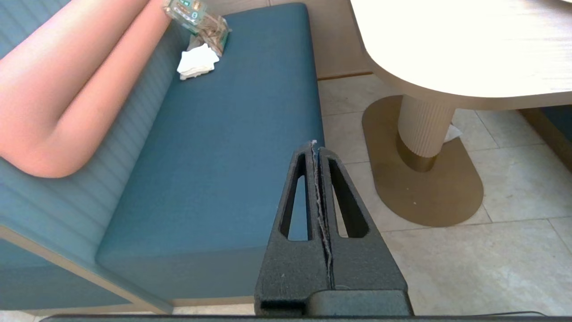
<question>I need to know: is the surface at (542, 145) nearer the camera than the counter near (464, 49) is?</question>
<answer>Nope</answer>
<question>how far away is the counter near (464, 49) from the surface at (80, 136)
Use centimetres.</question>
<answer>Somewhere around 70.6 cm.</answer>
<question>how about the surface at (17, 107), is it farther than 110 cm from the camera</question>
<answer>Nope</answer>
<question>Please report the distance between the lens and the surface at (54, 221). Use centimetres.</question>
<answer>It's roughly 55.9 cm from the lens.</answer>
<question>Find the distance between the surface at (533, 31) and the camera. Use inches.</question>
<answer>I'd estimate 16.5 in.</answer>
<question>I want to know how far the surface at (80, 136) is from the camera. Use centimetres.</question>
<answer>Roughly 59.2 cm from the viewpoint.</answer>
